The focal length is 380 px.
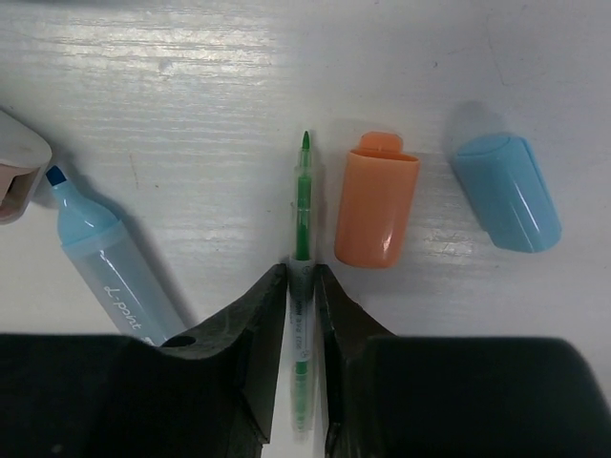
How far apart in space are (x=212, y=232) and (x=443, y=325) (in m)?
0.103

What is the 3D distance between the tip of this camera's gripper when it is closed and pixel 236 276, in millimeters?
25

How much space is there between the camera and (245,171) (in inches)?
5.25

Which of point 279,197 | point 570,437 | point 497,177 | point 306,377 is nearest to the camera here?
point 570,437

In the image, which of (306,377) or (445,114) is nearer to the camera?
(445,114)

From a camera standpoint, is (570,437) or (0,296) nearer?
(570,437)

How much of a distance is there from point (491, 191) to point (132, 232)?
129 millimetres

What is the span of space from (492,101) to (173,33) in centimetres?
10.5

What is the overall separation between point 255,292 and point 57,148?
0.293 ft

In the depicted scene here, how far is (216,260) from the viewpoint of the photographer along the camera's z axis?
0.147 m

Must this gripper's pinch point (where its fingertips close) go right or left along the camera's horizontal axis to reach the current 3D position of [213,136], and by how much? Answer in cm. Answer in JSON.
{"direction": "left", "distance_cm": 2.9}

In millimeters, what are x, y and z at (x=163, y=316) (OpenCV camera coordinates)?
(-59, 35, 146)

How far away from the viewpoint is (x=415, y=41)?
0.382ft

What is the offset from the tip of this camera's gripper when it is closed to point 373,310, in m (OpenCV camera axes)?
(0.031, 0.016, 0.006)

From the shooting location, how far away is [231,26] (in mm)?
115

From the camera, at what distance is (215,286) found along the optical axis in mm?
152

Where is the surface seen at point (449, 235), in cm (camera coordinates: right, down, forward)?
(5.1, 0.3, 14.2)

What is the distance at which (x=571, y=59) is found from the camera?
4.64 inches

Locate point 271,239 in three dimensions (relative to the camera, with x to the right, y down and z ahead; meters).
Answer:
(-0.016, 0.005, 0.144)

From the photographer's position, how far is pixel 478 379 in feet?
0.104

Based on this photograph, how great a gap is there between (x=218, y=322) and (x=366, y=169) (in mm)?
63

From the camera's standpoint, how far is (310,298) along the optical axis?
0.483ft

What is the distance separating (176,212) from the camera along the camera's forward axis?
0.140m

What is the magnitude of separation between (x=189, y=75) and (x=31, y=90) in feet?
0.176

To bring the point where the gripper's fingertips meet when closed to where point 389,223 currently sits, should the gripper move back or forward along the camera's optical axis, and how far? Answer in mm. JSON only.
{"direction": "back", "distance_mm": 26}

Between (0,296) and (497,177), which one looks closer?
(497,177)

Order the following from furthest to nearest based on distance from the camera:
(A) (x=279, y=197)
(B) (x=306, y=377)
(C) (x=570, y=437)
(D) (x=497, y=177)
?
(B) (x=306, y=377)
(A) (x=279, y=197)
(D) (x=497, y=177)
(C) (x=570, y=437)
